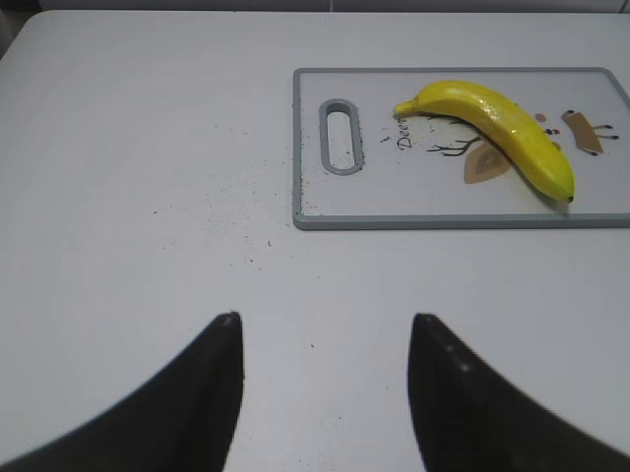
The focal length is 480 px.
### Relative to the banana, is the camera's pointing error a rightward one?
no

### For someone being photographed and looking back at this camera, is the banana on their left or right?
left

